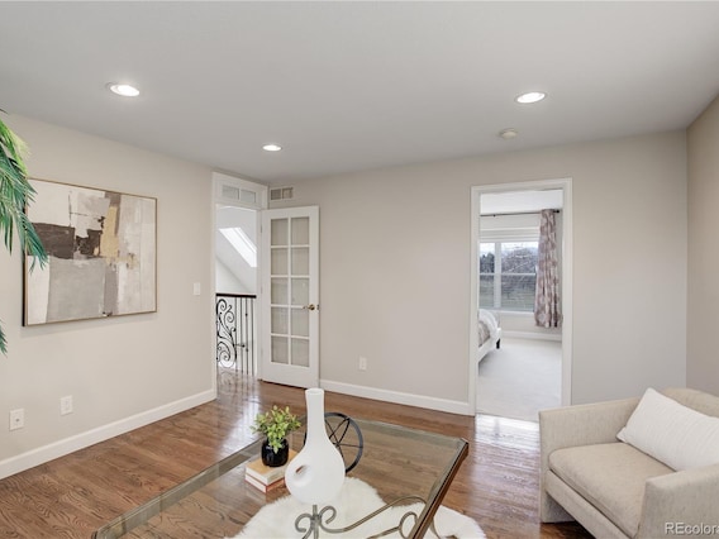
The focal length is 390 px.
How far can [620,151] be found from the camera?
3213 millimetres

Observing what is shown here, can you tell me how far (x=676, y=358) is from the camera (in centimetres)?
310

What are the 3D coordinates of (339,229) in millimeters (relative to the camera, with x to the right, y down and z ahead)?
(-223, -436, 4307)

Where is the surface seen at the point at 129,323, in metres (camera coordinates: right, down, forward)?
(-1.91, 0.45, 3.19)

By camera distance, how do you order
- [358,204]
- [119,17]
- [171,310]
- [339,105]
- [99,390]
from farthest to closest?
[358,204] → [171,310] → [99,390] → [339,105] → [119,17]

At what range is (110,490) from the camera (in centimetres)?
232

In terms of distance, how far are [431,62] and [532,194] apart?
459 centimetres

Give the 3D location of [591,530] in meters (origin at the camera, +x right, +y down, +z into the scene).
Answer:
(1.00, 1.13, 1.76)

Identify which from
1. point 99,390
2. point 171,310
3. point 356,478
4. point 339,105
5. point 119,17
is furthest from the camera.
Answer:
point 171,310

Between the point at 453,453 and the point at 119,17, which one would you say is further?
the point at 453,453

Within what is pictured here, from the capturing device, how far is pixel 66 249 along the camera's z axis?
272cm

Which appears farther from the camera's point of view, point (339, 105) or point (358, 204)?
point (358, 204)

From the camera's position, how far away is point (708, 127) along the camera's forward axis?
8.52ft

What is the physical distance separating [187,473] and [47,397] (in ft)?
3.75

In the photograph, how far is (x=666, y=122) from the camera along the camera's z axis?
2.87m

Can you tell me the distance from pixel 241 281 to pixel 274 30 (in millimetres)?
5582

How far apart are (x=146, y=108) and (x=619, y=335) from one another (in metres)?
3.83

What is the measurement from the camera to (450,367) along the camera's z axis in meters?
3.80

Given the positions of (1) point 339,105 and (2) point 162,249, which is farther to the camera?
(2) point 162,249

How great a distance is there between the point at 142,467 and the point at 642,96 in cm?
394

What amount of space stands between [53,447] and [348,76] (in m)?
3.14

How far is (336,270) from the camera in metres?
4.34

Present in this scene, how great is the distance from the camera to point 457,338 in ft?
12.3
